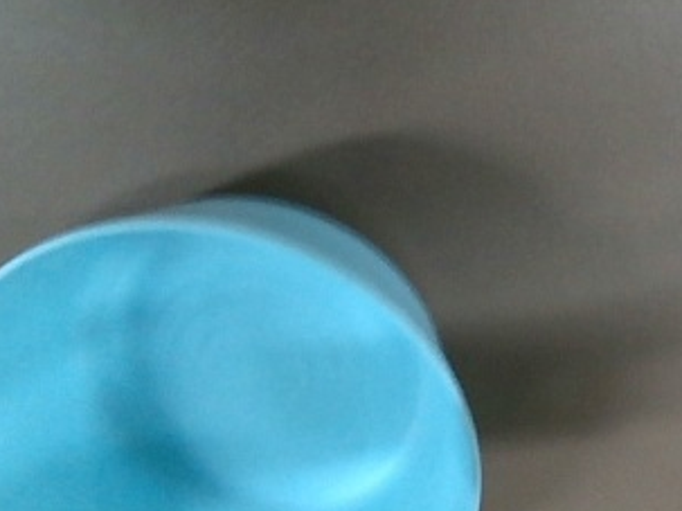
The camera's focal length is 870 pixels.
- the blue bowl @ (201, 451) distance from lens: 248 mm
